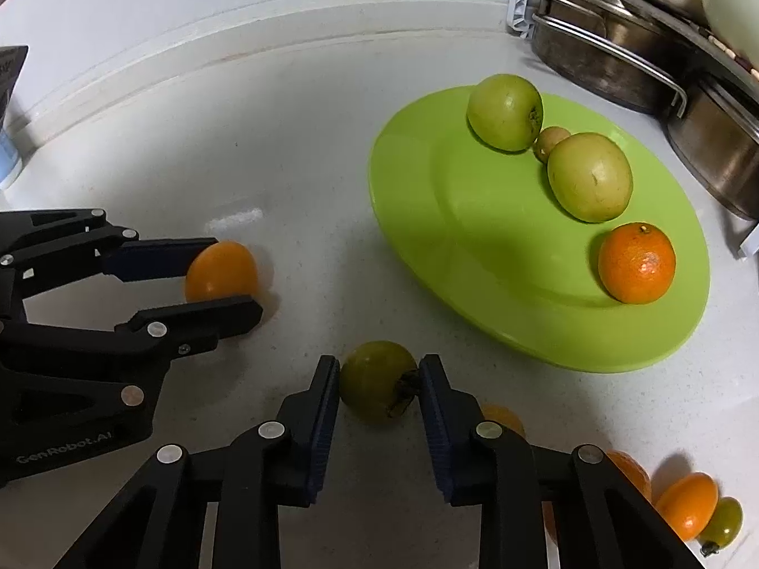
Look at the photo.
Q: If the little green fruit at column 506, row 104 slides left in the image, does the sideways gap between it and the green tomato at column 378, row 377 get smaller?
A: yes
Q: A person faces the camera. To push the little green fruit at column 506, row 104 toward the green tomato at column 378, row 377, which way should they slide it, their right or left?
A: right
